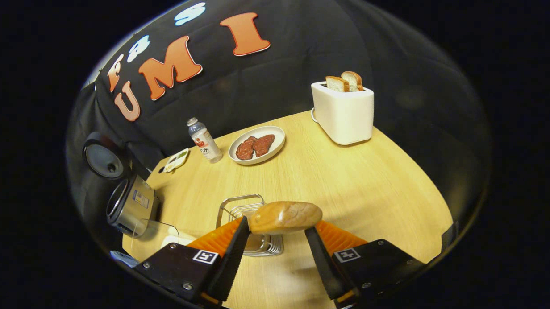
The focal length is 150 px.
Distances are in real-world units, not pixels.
From pixel x=200, y=217 to pixel x=352, y=210 it is 36.0 cm.
In this image, the depth of pixel x=378, y=138 is roughly 35.0 cm.
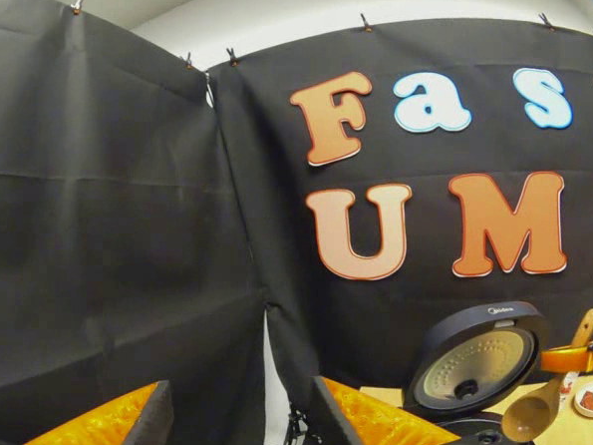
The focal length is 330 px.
From the rice cooker at pixel x=474, y=361 to pixel x=439, y=263 it is 49.2 cm.
In this image, the depth of the rice cooker at pixel x=474, y=361 is roughly 38.5 cm.
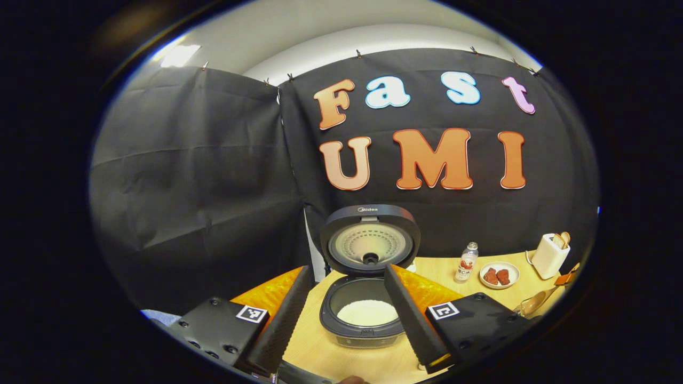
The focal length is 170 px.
From the rice cooker at pixel x=363, y=319 to pixel x=259, y=249 it is 67.7 cm.
In this image, the depth of pixel x=344, y=313 is roughly 36.5 cm.
